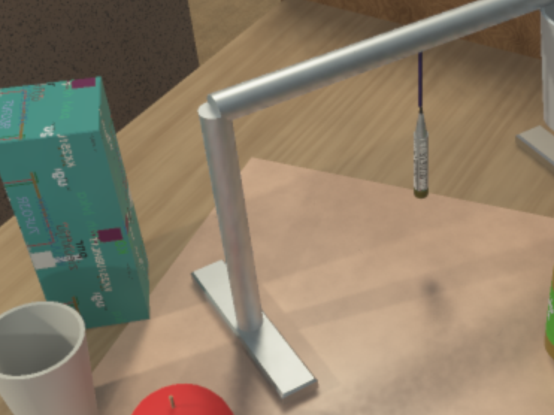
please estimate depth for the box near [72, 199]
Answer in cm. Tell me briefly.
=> 72.7 centimeters, roughly.
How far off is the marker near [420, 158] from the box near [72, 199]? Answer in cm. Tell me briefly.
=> Best guess: 25.9 centimeters.
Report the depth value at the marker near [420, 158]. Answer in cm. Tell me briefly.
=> It's 76.5 centimeters away.
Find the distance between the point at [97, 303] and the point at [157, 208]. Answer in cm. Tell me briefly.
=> My estimate is 15.1 centimeters.
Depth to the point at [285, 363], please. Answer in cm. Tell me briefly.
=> Its depth is about 74.3 centimeters.
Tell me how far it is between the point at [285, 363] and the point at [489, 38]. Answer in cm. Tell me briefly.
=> Close to 50.7 centimeters.
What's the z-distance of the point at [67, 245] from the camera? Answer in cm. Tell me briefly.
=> Roughly 75.3 centimeters.
